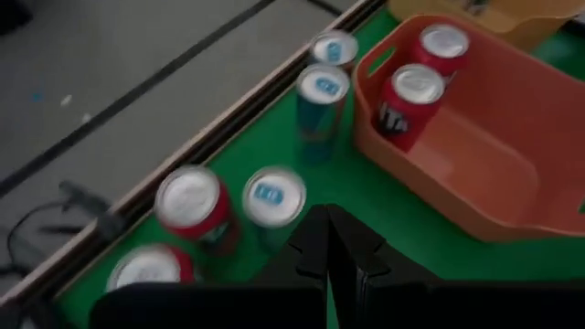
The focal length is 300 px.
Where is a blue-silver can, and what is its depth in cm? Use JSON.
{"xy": [322, 81], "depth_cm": 30.3}
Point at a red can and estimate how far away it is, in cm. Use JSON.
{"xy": [440, 51], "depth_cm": 33.8}
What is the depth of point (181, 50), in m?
1.67
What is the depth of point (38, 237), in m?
1.22
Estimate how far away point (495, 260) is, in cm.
35.8
